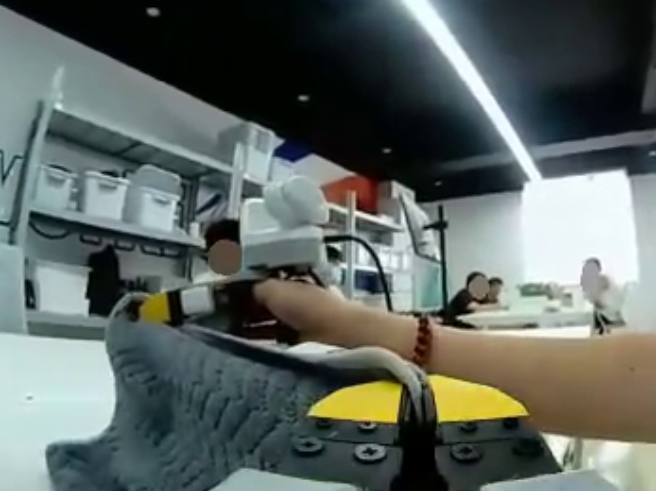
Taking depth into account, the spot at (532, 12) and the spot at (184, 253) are 324 cm apart.
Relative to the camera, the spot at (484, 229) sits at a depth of 543 cm.
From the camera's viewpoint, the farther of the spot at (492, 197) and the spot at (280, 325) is the spot at (492, 197).
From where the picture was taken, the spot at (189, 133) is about 326 cm away.
